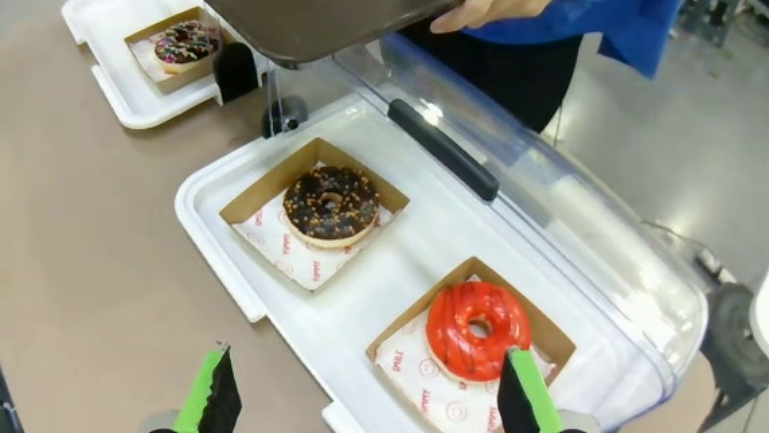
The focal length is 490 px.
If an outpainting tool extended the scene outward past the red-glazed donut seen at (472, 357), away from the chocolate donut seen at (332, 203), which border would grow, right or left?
Right.

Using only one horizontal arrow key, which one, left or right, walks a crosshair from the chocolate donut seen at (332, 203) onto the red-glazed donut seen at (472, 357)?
Right.

